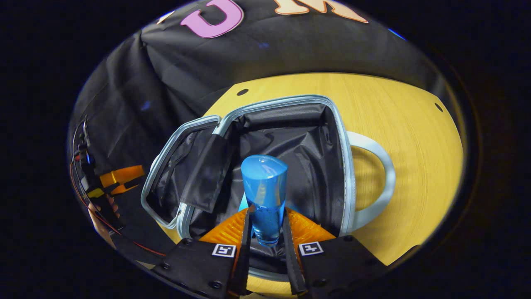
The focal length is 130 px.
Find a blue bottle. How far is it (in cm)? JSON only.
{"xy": [264, 195], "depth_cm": 9.2}
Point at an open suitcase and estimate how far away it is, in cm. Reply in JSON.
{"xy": [343, 137], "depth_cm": 15.6}
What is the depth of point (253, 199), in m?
0.097
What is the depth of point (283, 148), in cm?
25.6
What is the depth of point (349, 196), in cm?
11.5
